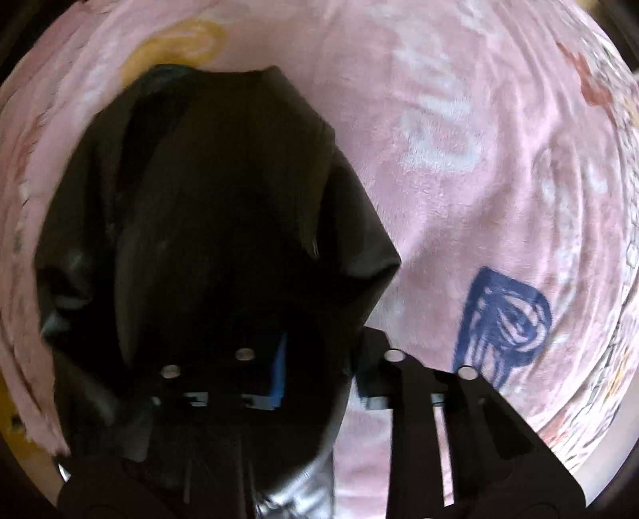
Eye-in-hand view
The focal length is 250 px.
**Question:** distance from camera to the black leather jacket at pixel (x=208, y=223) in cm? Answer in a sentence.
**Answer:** Along the camera's viewing axis, the black leather jacket at pixel (x=208, y=223) is 13.9 centimetres out.

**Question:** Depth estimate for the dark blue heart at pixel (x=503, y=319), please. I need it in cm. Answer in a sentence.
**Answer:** The photo places the dark blue heart at pixel (x=503, y=319) at a depth of 14.8 centimetres.

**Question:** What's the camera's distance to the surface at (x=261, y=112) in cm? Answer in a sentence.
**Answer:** The range from the camera to the surface at (x=261, y=112) is 13.5 centimetres.

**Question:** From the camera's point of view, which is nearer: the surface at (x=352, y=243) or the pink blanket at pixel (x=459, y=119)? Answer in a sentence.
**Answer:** From the camera's viewpoint, the closer of the surface at (x=352, y=243) and the pink blanket at pixel (x=459, y=119) is the surface at (x=352, y=243).

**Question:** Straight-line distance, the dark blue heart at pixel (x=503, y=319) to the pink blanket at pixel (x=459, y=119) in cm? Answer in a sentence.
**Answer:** The 3D distance between the dark blue heart at pixel (x=503, y=319) and the pink blanket at pixel (x=459, y=119) comes to 15.4 centimetres.

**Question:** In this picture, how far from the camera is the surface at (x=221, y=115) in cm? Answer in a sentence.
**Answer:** The distance from the camera to the surface at (x=221, y=115) is 13.9 centimetres.

